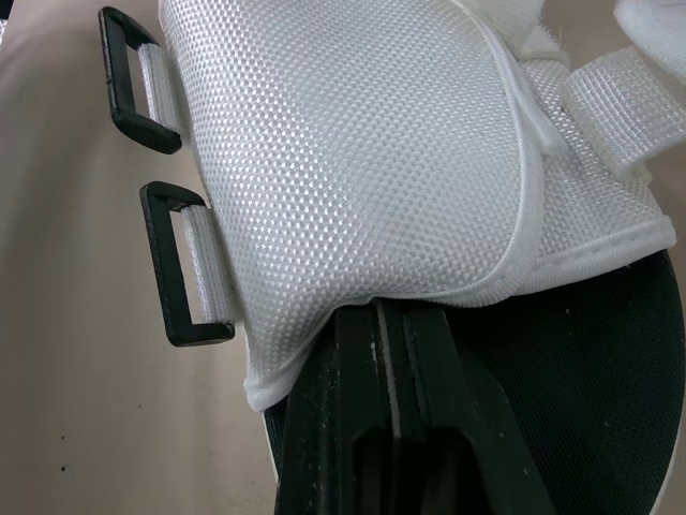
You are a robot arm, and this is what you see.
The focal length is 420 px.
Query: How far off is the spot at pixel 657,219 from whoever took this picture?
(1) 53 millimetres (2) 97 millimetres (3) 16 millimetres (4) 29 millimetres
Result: (2) 97 millimetres
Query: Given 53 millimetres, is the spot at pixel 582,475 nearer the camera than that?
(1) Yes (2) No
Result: (2) No
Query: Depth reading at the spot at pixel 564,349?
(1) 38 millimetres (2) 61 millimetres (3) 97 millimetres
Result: (3) 97 millimetres
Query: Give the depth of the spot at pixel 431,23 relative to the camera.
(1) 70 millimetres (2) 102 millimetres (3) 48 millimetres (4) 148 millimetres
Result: (2) 102 millimetres
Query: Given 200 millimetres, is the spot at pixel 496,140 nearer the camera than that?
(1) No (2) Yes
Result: (2) Yes
